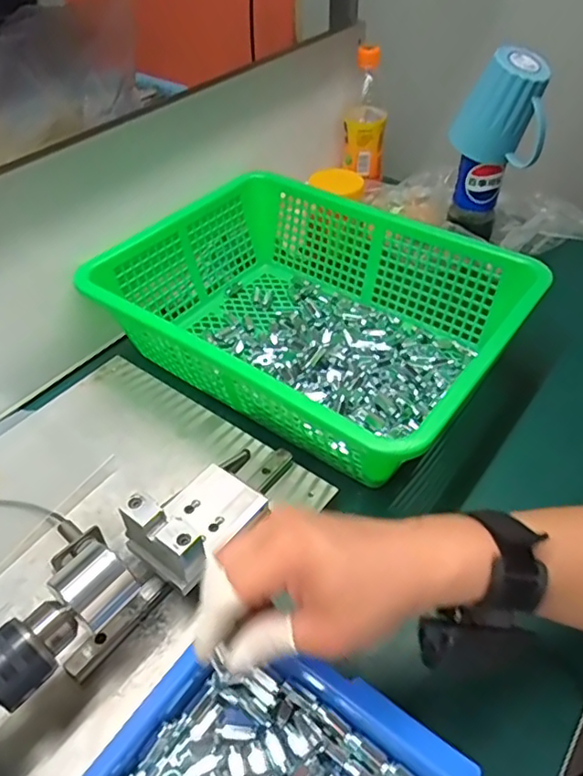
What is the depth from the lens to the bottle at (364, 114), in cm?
83.9
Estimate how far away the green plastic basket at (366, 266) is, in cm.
61.9
